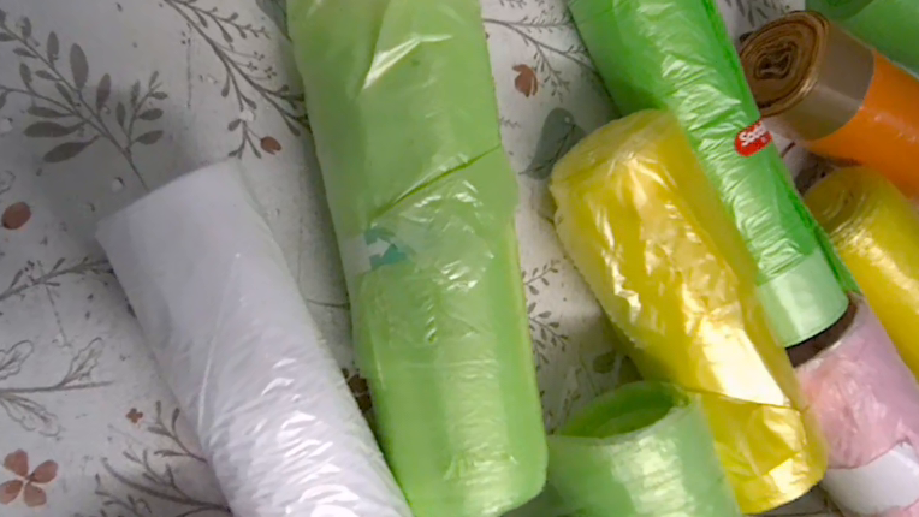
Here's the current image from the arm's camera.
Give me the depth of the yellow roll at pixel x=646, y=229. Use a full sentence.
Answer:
The yellow roll at pixel x=646, y=229 appears at a camera distance of 26.1 centimeters.
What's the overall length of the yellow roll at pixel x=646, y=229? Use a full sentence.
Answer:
Tip to tip, the yellow roll at pixel x=646, y=229 measures about 13.4 centimeters.
